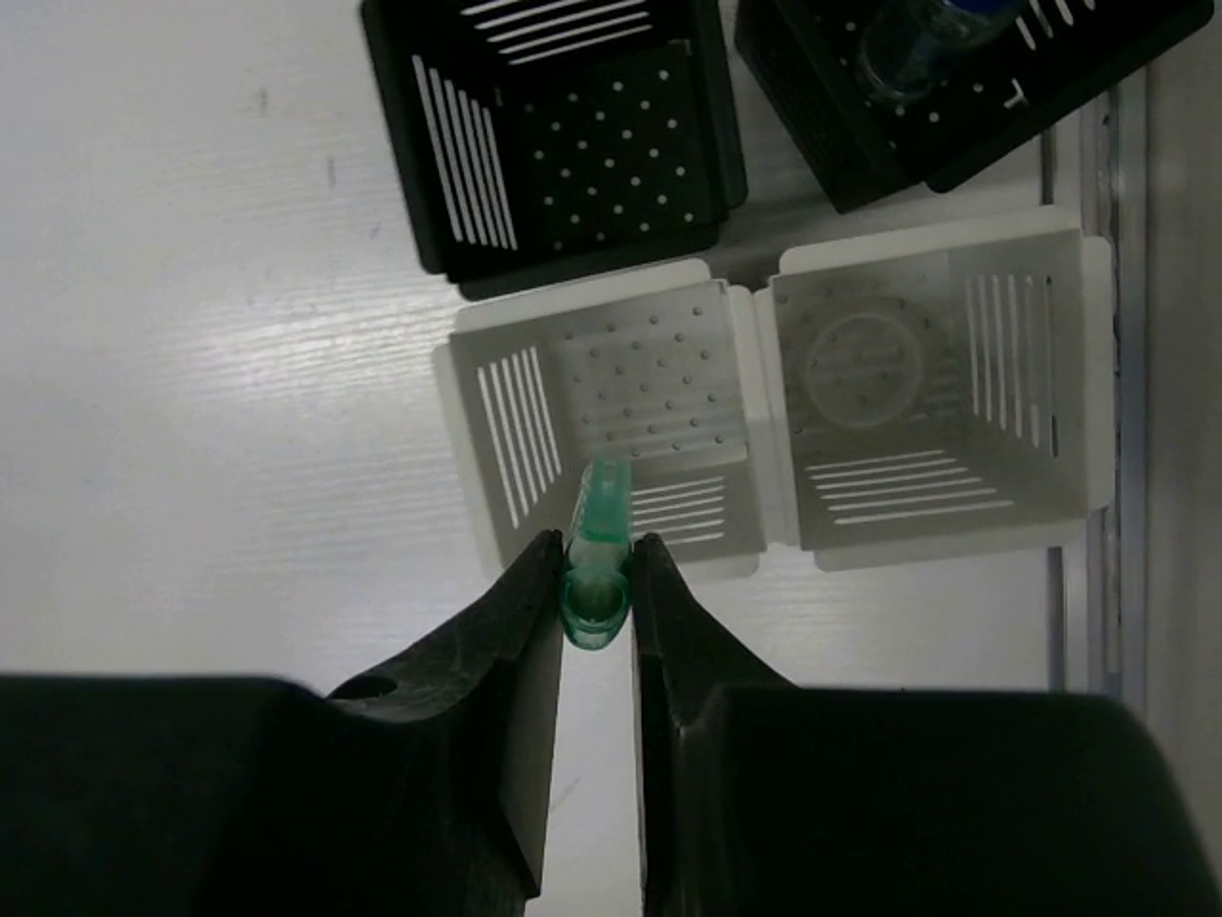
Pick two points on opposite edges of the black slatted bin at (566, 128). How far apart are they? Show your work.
Physical span ≈ 8.4 cm
Opposite edges: (395, 155), (729, 95)
Apparent span = √((729 - 395)² + (155 - 95)²) = 339 px
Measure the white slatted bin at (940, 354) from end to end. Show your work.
Physical span ≈ 8.3 cm
Opposite edges: (770, 398), (1111, 379)
Apparent span = √((1111 - 770)² + (398 - 379)²) = 342 px
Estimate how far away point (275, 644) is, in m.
0.349
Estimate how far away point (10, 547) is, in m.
0.352
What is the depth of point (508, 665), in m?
0.083
